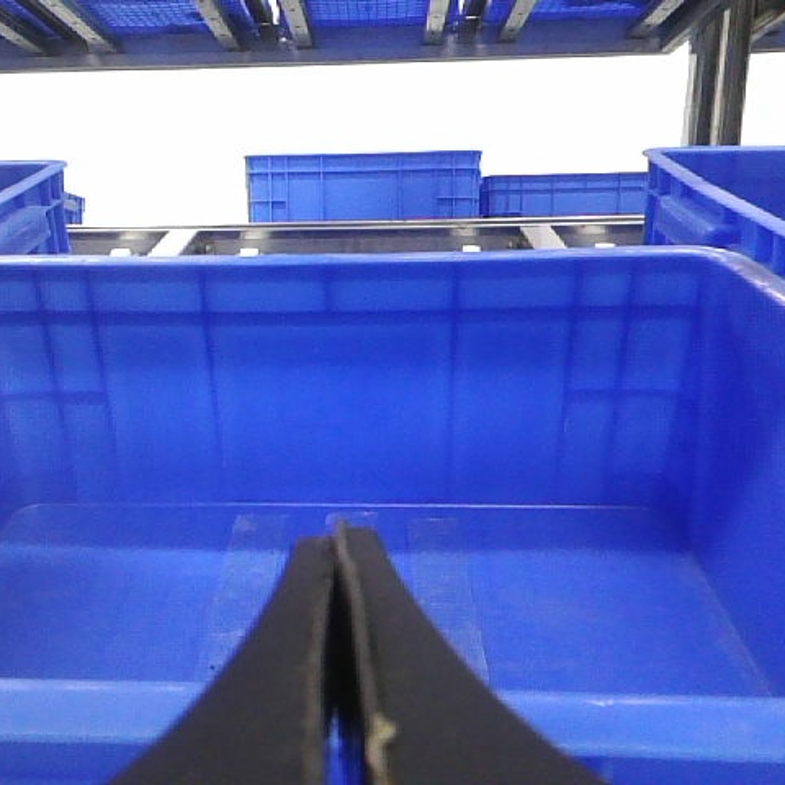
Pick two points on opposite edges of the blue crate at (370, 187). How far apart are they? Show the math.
True size ≈ 38.7 cm
Opposite edges: (249, 189), (480, 183)
Size in the image = √((480 − 249)² + (189 − 183)²) = 231 px
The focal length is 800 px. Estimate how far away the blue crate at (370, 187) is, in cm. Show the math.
Depth = focal length × true size ÷ size in the image = 800 × 38.7 ÷ 231 = 134.0 cm
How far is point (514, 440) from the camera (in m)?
0.458
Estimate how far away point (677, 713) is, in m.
0.151
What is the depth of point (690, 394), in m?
0.429
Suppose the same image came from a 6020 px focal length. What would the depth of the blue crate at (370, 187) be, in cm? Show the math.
Depth = focal length × true size ÷ size in the image = 6020 × 38.7 ÷ 231 = 1008.5 cm
